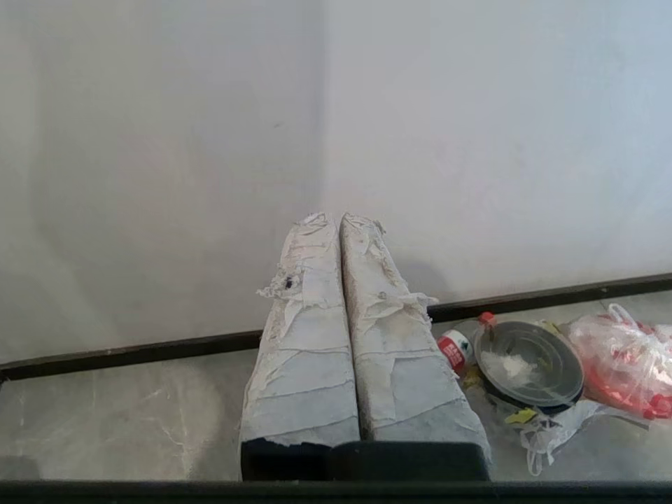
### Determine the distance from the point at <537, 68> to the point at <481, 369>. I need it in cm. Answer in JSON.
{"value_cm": 46.0}

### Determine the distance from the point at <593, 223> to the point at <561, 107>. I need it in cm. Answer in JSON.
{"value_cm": 27.6}

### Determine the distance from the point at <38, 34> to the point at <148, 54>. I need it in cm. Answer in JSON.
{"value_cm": 11.0}

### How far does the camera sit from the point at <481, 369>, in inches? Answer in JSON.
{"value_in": 30.1}

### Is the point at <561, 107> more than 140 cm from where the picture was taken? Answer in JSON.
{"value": false}

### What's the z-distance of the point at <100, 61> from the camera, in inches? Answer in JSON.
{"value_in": 18.7}

